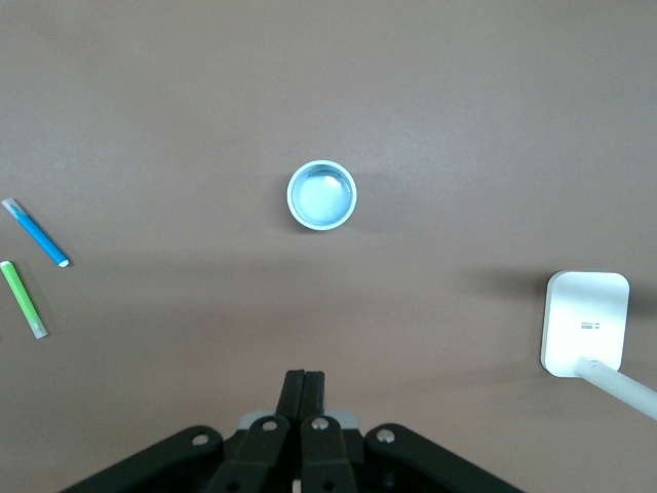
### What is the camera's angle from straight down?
7°

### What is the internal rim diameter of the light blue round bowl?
3.1 inches

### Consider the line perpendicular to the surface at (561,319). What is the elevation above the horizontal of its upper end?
89°

